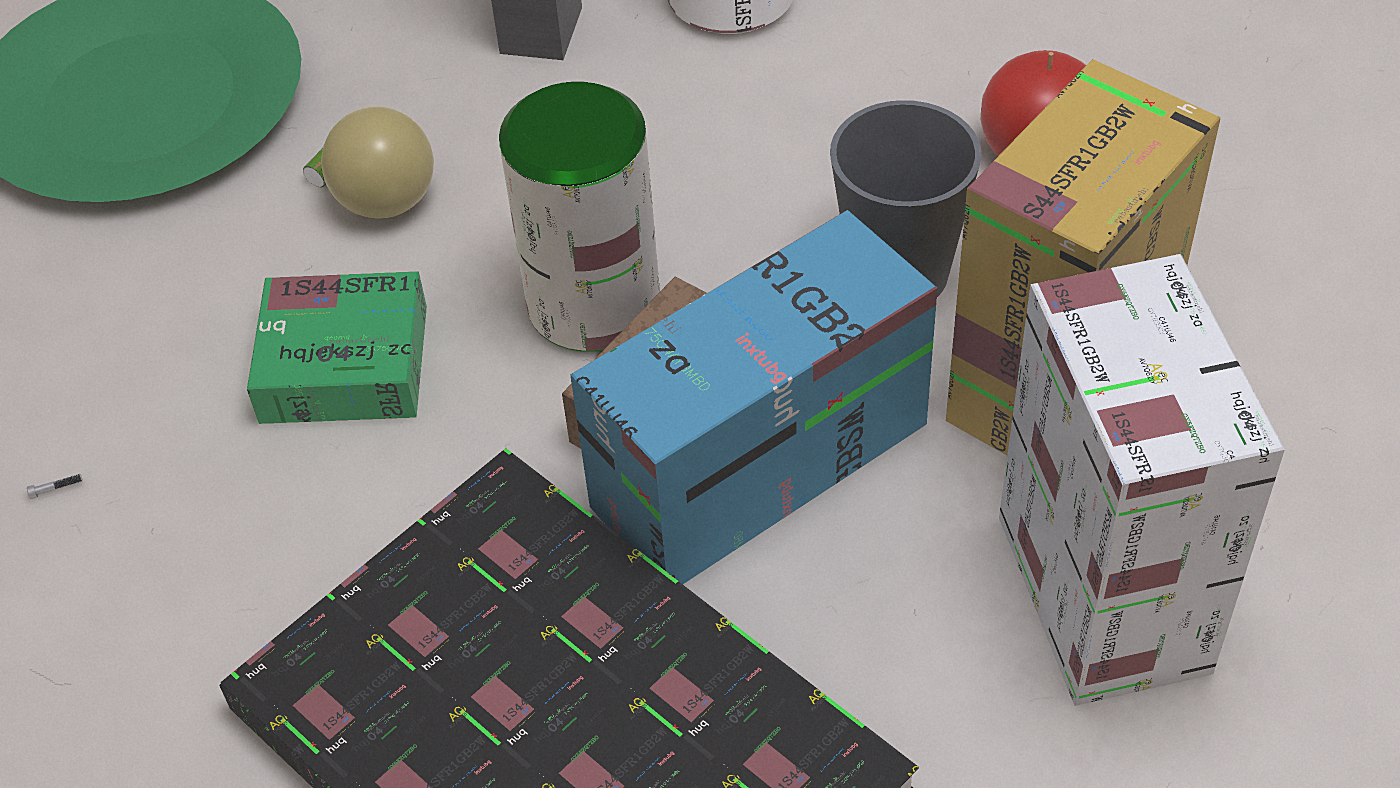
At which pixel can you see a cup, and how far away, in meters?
(908,169), 0.951 meters

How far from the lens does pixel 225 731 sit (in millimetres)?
823

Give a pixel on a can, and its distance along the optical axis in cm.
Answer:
(581,211), 86.6 cm

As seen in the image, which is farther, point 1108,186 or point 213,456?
point 213,456

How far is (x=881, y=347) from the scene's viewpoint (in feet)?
2.74

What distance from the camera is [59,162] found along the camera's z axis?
3.384 ft

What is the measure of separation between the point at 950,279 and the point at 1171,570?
26.0cm

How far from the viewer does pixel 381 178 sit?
969mm

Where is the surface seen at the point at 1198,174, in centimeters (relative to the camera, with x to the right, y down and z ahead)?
(21.1, -9.3, 82.4)

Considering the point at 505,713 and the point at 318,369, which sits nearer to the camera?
the point at 505,713

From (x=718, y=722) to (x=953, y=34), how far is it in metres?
0.46

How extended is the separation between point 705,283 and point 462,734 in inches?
11.07

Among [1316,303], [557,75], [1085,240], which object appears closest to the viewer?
[1085,240]

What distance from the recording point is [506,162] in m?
0.86

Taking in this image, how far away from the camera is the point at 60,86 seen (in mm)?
1077

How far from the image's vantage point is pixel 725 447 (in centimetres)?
80.7

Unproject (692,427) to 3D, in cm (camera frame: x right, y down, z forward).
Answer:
(-0.3, 1.4, 79.1)

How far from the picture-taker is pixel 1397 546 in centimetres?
85.6

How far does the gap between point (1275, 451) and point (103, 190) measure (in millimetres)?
618
